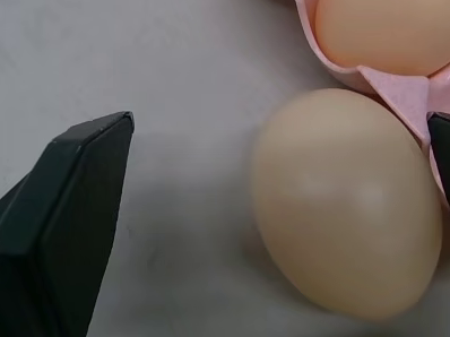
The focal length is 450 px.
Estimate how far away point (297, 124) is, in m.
0.088
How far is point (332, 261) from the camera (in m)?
0.083
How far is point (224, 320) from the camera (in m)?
0.096
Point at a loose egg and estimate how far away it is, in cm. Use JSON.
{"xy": [348, 200], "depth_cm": 8.1}
